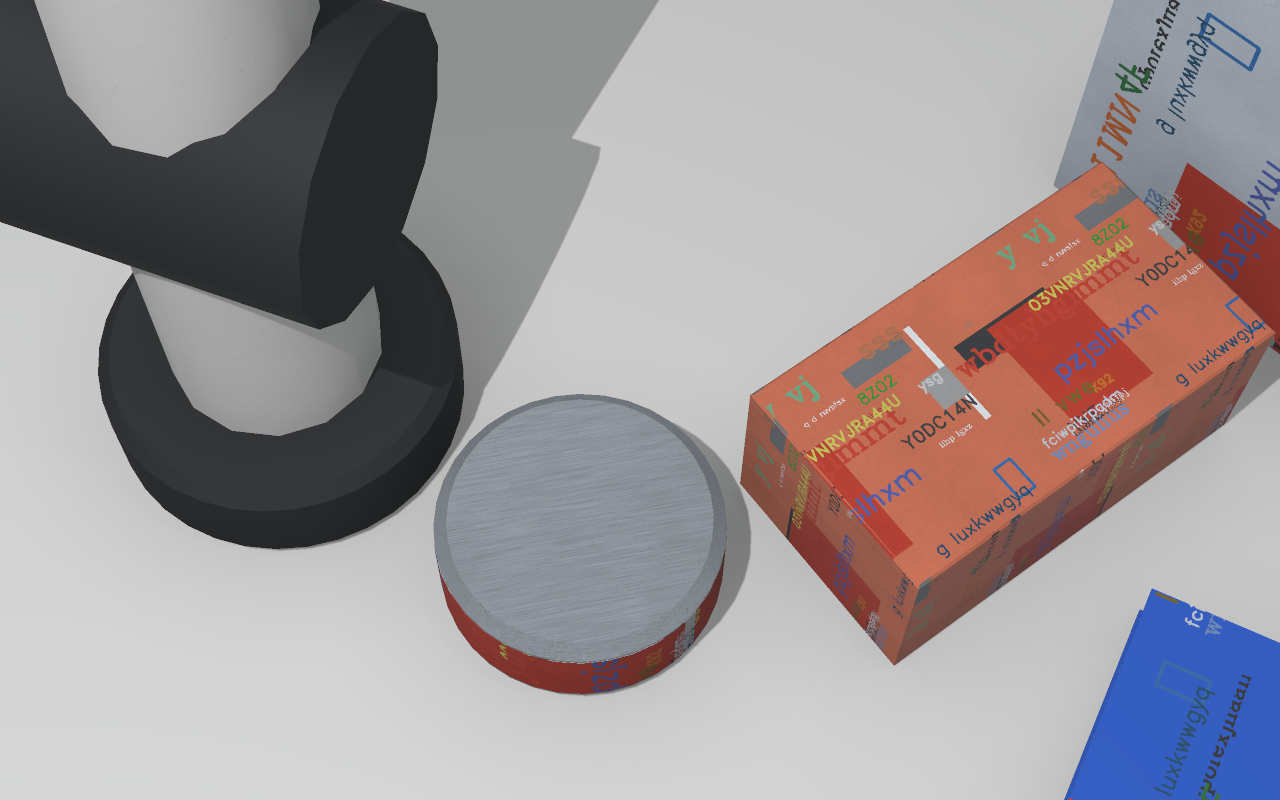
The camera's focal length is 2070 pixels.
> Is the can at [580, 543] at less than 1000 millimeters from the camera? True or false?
true
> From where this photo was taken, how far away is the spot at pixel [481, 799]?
about 594 millimeters
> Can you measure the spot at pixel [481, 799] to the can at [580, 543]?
about 79 millimeters
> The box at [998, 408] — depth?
about 587 millimeters
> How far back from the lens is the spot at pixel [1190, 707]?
about 590 millimeters
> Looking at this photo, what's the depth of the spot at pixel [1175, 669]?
about 595 millimeters
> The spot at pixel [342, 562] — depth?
about 628 millimeters
